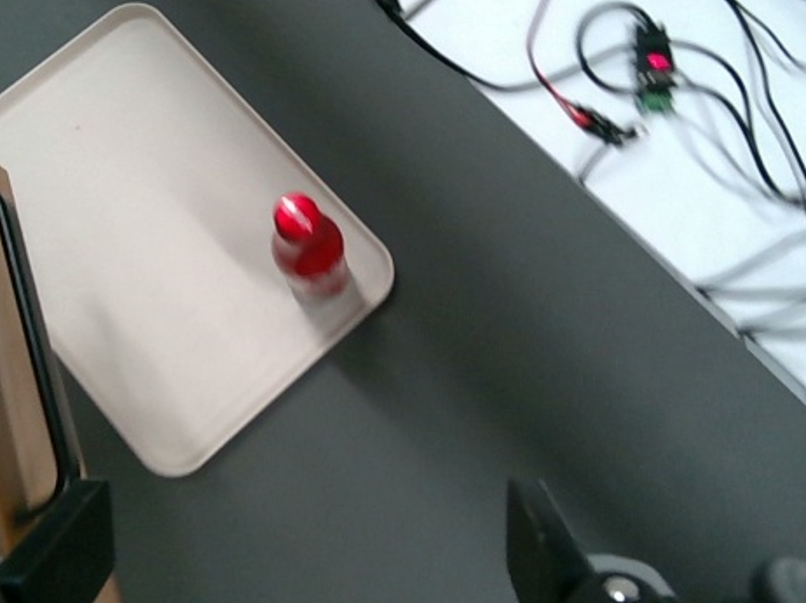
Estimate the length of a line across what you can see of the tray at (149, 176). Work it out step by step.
Actual span ≈ 38.5 cm
Opposite edges: (18, 83), (291, 384)
Span in pixels = sqrt((291 - 18)^2 + (384 - 83)^2) = 406 px
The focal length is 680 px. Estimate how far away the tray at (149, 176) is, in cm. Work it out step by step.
Depth = focal length * actual span / span in pixels = 680 * 38.5 / 406 = 64.5 cm
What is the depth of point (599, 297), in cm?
58.5
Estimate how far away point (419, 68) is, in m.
0.635
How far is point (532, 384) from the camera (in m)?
0.570
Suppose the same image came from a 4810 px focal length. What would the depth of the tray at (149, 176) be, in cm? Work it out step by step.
Depth = focal length * actual span / span in pixels = 4810 * 38.5 / 406 = 456.1 cm
